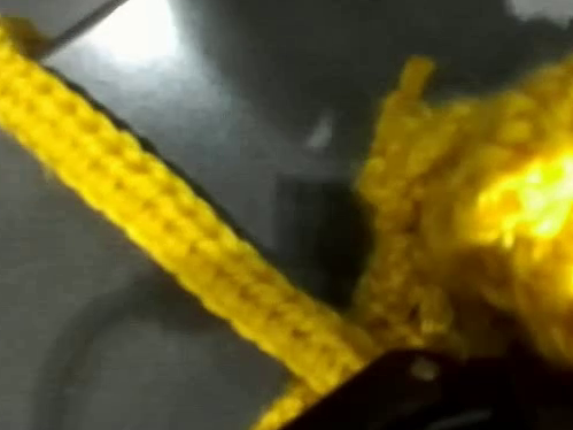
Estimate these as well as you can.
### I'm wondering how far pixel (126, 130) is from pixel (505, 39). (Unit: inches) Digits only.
3.1

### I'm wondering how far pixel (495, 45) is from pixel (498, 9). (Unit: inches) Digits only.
0.3

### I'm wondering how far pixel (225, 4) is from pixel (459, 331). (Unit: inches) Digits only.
3.2

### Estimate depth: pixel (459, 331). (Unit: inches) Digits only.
5.2

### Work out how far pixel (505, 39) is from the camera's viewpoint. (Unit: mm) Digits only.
170

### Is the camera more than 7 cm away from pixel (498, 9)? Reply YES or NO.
YES

